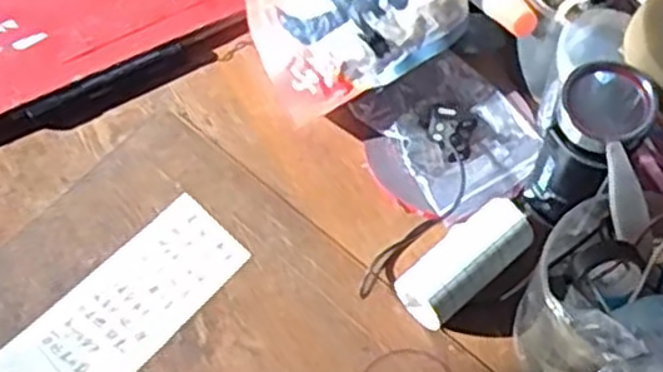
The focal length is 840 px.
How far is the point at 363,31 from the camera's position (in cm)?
64.8

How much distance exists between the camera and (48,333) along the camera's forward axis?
2.017ft

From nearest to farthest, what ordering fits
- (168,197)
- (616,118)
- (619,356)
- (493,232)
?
1. (619,356)
2. (616,118)
3. (493,232)
4. (168,197)

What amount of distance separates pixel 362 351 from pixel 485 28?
11.17 inches

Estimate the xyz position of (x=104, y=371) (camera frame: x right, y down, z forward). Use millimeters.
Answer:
(-164, 134, 606)

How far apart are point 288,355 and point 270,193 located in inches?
5.38

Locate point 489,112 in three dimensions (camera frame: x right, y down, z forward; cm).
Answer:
(12.9, -6.0, 68.0)

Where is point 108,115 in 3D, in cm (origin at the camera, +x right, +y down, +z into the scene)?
(-18.3, -5.7, 70.0)

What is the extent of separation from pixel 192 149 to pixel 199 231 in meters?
0.074

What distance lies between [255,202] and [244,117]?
79mm

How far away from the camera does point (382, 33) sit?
0.647m

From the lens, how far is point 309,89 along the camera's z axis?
2.188 ft

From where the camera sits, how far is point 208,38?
727mm

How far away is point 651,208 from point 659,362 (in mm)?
107

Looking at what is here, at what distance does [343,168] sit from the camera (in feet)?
2.219

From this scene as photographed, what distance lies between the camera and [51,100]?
69.7 cm

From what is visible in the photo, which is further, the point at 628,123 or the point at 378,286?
the point at 378,286

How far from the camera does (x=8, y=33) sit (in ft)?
2.362

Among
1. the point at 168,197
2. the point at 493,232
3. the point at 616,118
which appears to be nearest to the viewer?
the point at 616,118

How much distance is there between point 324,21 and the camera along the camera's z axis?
0.659m

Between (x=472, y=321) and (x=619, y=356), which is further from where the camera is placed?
(x=472, y=321)

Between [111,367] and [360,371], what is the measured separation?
181 mm

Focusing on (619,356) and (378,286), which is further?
(378,286)
